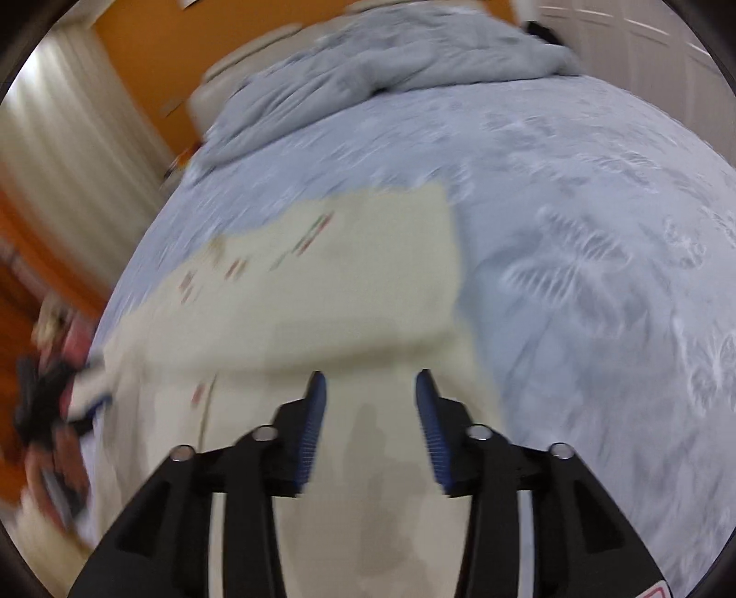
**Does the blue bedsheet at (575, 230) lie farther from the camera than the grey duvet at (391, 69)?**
no

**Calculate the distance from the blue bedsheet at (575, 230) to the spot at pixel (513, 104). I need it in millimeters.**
Approximately 407 mm.

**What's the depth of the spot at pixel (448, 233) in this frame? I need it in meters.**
0.254 m from the camera.

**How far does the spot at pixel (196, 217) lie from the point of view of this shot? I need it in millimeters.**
Approximately 544 mm.

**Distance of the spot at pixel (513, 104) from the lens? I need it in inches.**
The depth is 16.1 in.

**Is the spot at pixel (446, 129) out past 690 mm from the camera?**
no

